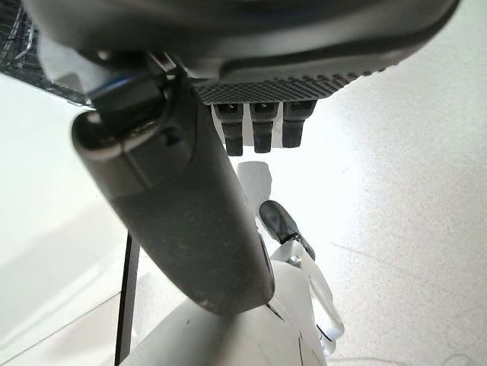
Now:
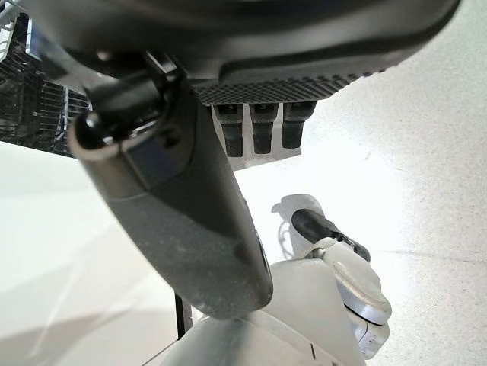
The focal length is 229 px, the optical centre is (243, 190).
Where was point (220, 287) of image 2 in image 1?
on the gripper
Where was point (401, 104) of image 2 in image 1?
[392, 131]
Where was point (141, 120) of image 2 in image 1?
on the gripper
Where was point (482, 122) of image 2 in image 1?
[448, 171]
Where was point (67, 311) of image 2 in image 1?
[7, 266]
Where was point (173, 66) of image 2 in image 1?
on the gripper
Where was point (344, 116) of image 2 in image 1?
[339, 124]
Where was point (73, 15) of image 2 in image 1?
on the gripper
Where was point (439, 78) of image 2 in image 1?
[432, 119]
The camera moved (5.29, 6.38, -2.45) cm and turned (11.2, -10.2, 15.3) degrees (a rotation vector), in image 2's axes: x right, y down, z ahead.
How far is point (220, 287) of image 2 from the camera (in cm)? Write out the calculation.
Same point in image 1: it moves with the camera, so can't triangulate
Estimated depth ~ 7.7 cm
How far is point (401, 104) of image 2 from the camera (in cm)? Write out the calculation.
Same point in image 1: (392, 131)
Lens distortion: small
Corrected for the turn = (392, 131) rotated by (-11.2, 10.2, -15.3) degrees = (430, 126)
Parallax in x = 430 - 401 = 29 px
Pixels from centre = 430 - 243 = 187 px
Depth = (focal length * move right - pixels from centre * move ahead) / parallax = (229 * 5.29 - 187 * (-2.45)) / 29 = (1211.41 - (-458.15)) / 29 = 1669.56 / 29 = 57.6 cm
